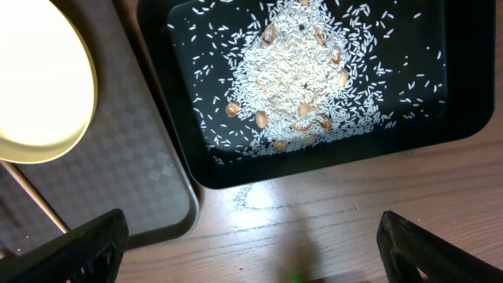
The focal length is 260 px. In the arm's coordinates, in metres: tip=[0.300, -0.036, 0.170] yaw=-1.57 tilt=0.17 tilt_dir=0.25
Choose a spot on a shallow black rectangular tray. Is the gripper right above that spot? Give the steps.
Shallow black rectangular tray: pixel (465, 19)
Where the gripper would land: (257, 129)
Error right in the image ≈ 0.174 m
Error up in the image ≈ 0.101 m
Image right, in the arm's axes = (cos(yaw), sin(yaw)) = (cos(-1.57), sin(-1.57)) = (0.001, -1.000)
Image up, in the arm's axes = (-sin(yaw), cos(yaw)) = (1.000, 0.001)
Move = error right × image right + error up × image up = 0.174 × (0.001, -1.000) + 0.101 × (1.000, 0.001) = (0.101, -0.174) m
Goal = tip + move = (0.300, -0.036) + (0.101, -0.174) = (0.401, -0.210) m
Length of the move = √(0.101² + (-0.174)²) = 0.201 m
Lined up (within 0.02 m)? 0.201 ≥ 0.02, so no
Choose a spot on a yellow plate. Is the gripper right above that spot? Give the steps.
Yellow plate: pixel (48, 71)
Where the gripper would land: (257, 129)
Error right in the image ≈ -0.220 m
Error up in the image ≈ 0.058 m
Image right, in the arm's axes = (cos(yaw), sin(yaw)) = (cos(-1.57), sin(-1.57)) = (0.001, -1.000)
Image up, in the arm's axes = (-sin(yaw), cos(yaw)) = (1.000, 0.001)
Move = error right × image right + error up × image up = -0.220 × (0.001, -1.000) + 0.058 × (1.000, 0.001) = (0.058, 0.220) m
Goal = tip + move = (0.300, -0.036) + (0.058, 0.220) = (0.358, 0.184) m
Length of the move = √(0.058² + 0.220²) = 0.228 m
Lined up (within 0.02 m)? 0.228 ≥ 0.02, so no
